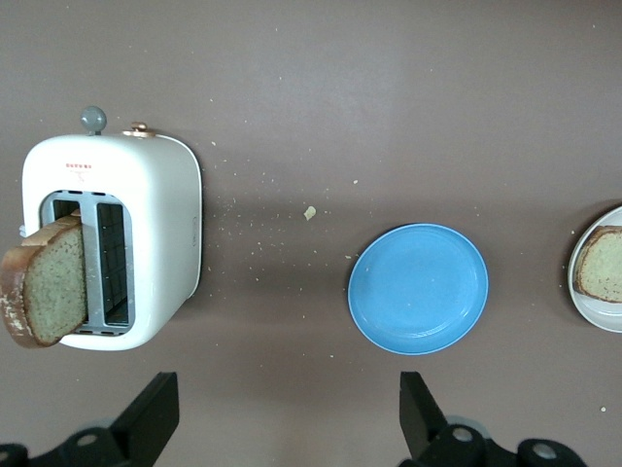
**Question:** What lateral offset separates the bread slice at column 42, row 271 from the gripper's fingertips in millimeters? Count right as positive.
**Answer:** -223

**Question:** How far is the fingertip position from the plate at column 418, row 291 in millimeters?
**Answer:** 415

**Question:** The toaster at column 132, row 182, left or right of the fingertips, and how much in millimeters? Positive means right.
**Answer:** -160

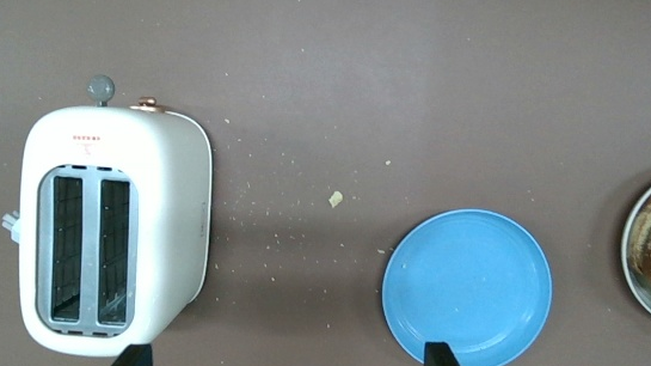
**Question:** What lateral offset separates the plate at column 467, row 276 from the gripper's fingertips in millimeters? Use signs: + is right.
**Answer:** +187

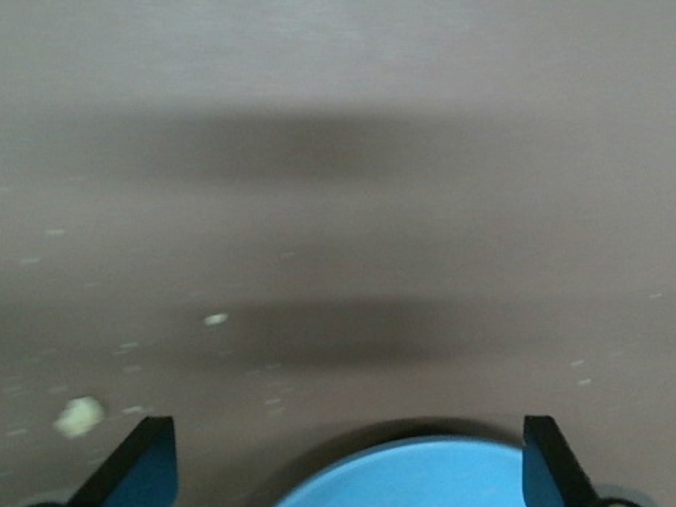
**Question:** What lateral offset separates the blue plate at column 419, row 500 from the gripper's fingertips in millimeters? Count right as positive.
**Answer:** +25

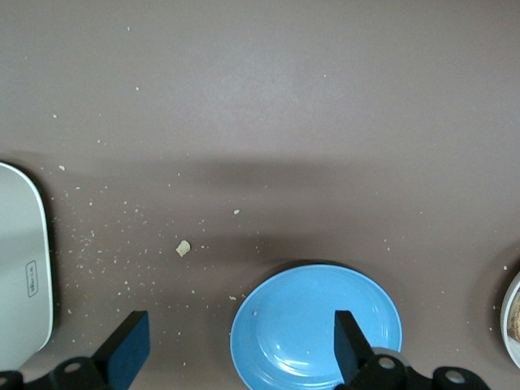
**Question:** What lateral offset separates the blue plate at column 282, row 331 from the gripper's fingertips in millimeters? Count right as positive.
**Answer:** +34

